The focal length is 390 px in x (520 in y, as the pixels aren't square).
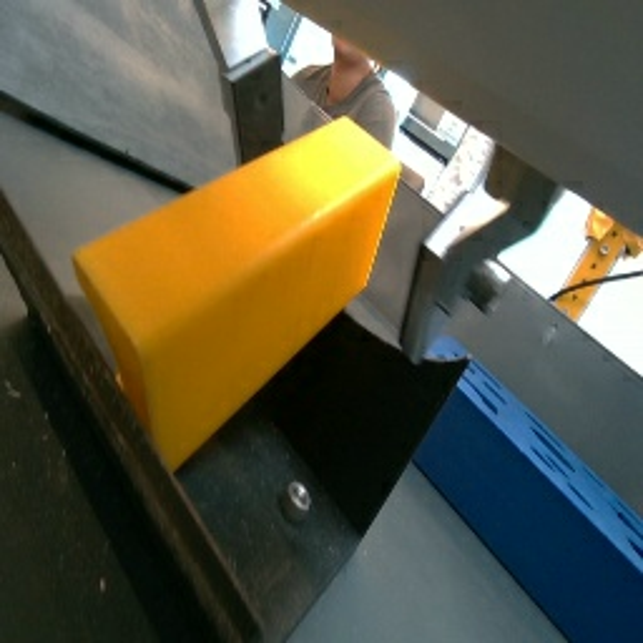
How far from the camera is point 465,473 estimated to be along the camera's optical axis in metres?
0.25

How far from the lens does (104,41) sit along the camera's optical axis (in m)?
0.31

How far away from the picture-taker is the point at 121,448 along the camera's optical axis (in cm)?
8.4

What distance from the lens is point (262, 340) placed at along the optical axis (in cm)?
11.7

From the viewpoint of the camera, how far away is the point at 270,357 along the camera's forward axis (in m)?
0.13

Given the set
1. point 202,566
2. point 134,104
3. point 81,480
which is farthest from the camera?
point 134,104

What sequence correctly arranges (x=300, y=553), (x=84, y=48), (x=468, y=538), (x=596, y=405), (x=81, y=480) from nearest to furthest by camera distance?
(x=81, y=480) → (x=300, y=553) → (x=468, y=538) → (x=84, y=48) → (x=596, y=405)

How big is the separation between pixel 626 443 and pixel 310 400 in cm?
48.4

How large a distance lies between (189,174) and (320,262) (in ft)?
0.99

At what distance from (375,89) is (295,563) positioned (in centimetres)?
108.2

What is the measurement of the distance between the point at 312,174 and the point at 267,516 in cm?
8.6

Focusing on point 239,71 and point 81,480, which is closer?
point 81,480

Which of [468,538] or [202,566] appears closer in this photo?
[202,566]

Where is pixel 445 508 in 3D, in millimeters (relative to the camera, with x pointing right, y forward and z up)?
(84, 248, -89)

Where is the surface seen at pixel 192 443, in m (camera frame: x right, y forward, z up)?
(-0.036, 0.115, -0.027)

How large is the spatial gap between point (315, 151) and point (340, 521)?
10.5cm

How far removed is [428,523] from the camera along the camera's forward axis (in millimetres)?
218

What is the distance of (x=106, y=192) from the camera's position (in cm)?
26.2

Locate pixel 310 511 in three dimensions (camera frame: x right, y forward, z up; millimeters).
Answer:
(-2, 148, -54)

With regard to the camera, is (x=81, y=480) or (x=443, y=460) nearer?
(x=81, y=480)

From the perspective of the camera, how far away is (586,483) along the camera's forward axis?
1.011ft

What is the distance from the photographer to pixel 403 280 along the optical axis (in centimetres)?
58.6

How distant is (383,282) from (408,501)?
397 mm
